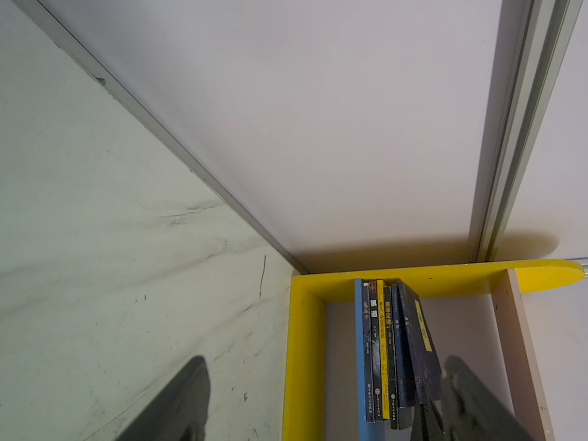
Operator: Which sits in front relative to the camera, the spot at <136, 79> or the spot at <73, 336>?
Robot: the spot at <73, 336>
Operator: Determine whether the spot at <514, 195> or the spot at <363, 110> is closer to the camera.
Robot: the spot at <363, 110>
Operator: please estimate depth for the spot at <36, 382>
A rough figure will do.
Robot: about 26 cm
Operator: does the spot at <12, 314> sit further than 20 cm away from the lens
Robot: yes
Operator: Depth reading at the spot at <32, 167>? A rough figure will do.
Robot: about 26 cm
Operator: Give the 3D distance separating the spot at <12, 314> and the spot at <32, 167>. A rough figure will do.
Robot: about 9 cm
